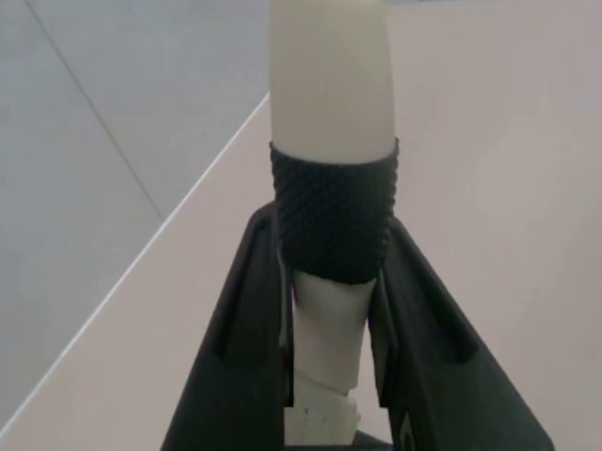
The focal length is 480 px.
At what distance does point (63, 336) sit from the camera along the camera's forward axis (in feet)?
1.529

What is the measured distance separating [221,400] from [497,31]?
80.5 cm

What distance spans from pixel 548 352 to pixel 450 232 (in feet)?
0.481

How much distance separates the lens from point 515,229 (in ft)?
1.474

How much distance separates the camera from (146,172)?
1.763 feet

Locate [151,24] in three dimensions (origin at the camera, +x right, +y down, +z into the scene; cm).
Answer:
(-16.3, -21.8, 51.2)

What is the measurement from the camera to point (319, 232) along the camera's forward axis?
0.078 m

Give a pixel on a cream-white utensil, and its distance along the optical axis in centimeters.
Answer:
(326, 108), 6.6 centimeters

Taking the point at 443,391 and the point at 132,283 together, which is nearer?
the point at 443,391

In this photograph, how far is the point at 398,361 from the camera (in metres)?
0.076

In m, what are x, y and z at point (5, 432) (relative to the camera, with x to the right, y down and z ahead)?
(-0.274, 0.192, 0.415)

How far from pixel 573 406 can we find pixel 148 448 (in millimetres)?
323

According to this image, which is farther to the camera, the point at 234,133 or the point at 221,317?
the point at 234,133

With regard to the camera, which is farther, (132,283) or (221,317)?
(132,283)

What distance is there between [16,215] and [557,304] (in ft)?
1.528

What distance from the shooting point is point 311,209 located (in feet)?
0.248

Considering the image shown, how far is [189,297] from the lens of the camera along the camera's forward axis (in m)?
0.483

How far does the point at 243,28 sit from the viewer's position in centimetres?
66.9
